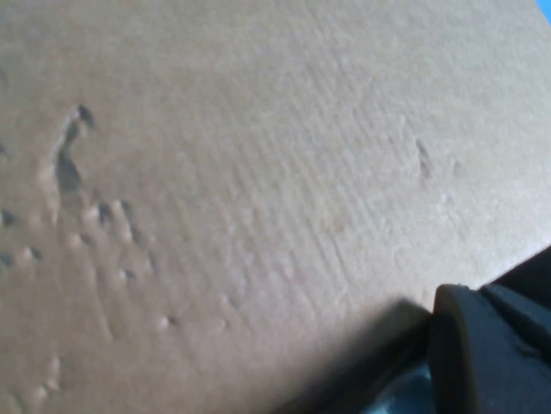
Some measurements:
Measured from the camera, point [101, 128] is 0.09 meters away.
The camera sees point [410, 73] at a depth of 0.15 meters.
Point [92, 172] appears at a camera distance of 0.08 meters.
From the look of it, point [225, 197] is 0.09 meters from the camera.
In camera coordinates, point [513, 156] has a depth of 0.16 meters.
